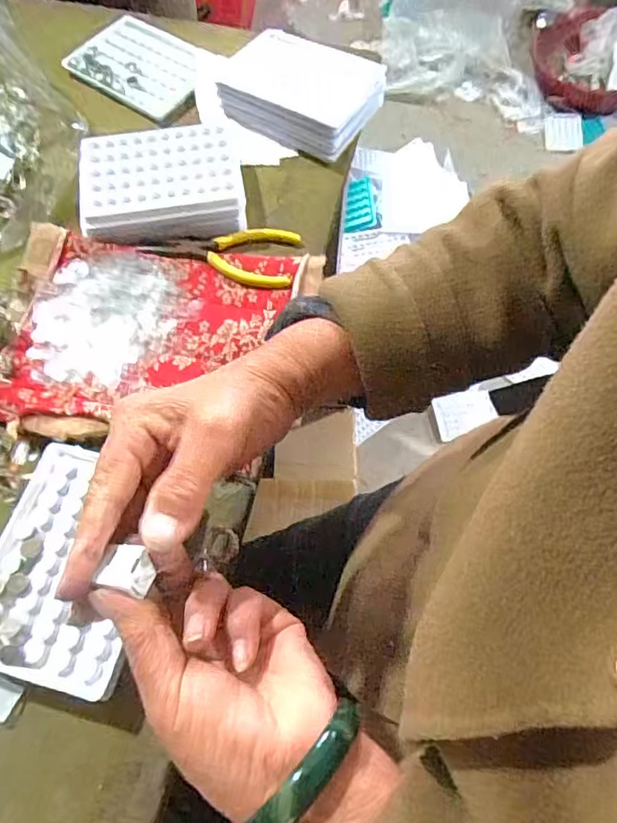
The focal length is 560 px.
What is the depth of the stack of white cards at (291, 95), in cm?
51.0
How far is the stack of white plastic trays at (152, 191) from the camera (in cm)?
45.2
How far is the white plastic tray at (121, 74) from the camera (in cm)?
54.0
